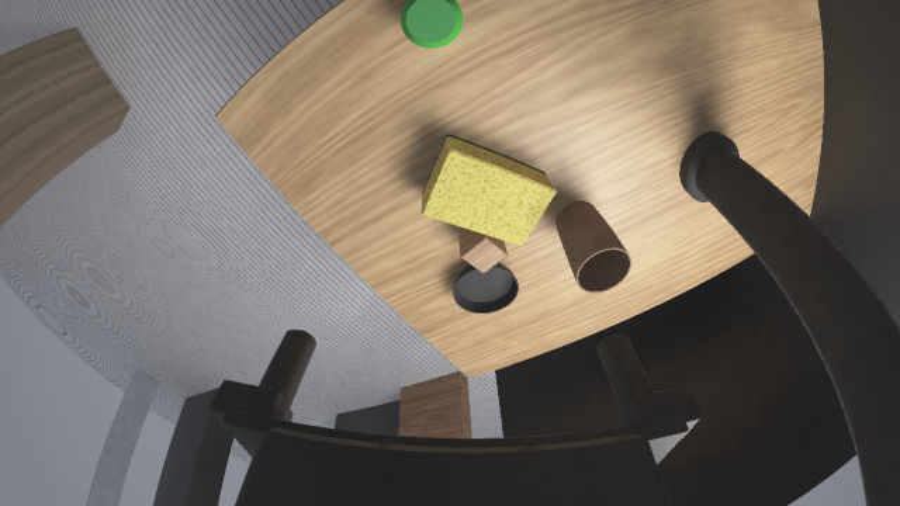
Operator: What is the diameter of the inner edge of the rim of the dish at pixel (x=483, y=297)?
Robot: Around 7.9 centimetres.
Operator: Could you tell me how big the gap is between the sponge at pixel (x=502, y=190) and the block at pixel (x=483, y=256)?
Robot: Around 0.5 centimetres.
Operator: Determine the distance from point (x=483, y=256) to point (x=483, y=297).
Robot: Around 10.3 centimetres.
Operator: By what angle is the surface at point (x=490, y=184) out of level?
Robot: Around 0 degrees.
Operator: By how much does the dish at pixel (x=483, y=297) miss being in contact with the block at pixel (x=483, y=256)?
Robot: Around 0.5 centimetres.
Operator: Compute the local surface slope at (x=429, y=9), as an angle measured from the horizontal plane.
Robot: Around 0 degrees.
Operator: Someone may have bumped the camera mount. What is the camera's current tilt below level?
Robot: Around 50 degrees.
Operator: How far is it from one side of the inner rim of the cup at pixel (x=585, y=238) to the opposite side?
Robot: Around 5.6 centimetres.
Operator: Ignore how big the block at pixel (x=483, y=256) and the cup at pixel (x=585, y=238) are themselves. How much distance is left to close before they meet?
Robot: Around 6.1 centimetres.
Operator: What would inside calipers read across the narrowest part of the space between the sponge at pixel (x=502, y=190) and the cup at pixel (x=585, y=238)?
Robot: Around 3.8 centimetres.
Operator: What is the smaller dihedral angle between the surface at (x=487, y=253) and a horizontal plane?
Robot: Around 0 degrees.
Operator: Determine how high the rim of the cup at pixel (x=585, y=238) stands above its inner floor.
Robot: Around 8.3 centimetres.
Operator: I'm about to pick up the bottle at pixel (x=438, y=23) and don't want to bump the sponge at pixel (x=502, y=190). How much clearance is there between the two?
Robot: Around 8.9 centimetres.
